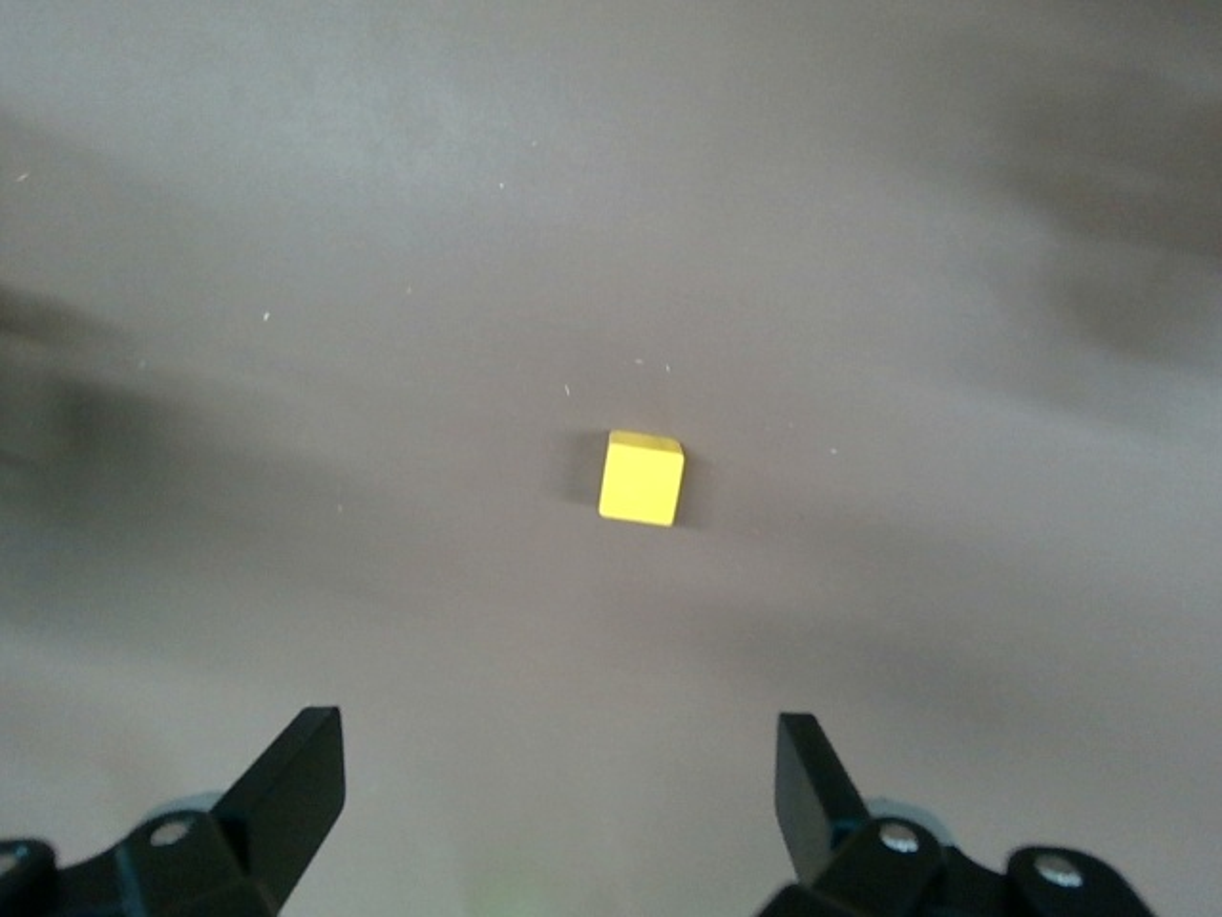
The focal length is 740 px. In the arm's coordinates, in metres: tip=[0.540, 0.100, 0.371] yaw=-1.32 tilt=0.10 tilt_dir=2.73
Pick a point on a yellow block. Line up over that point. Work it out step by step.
Yellow block: pixel (642, 476)
Where the gripper would land: (624, 455)
Error right in the picture ≈ 0.012 m
Error up in the picture ≈ -0.014 m
Picture right, in the arm's axes = (cos(yaw), sin(yaw)) = (cos(-1.32), sin(-1.32)) = (0.248, -0.969)
Picture up, in the arm's axes = (-sin(yaw), cos(yaw)) = (0.969, 0.248)
Move = error right × picture right + error up × picture up = 0.012 × (0.248, -0.969) + (-0.014) × (0.969, 0.248) = (-0.011, -0.015) m
Goal = tip + move = (0.540, 0.100) + (-0.011, -0.015) = (0.529, 0.085) m
Length of the move = √((-0.011)² + (-0.015)²) = 0.019 m
Lined up already (within 0.02 m)? 0.019 < 0.02, so yes
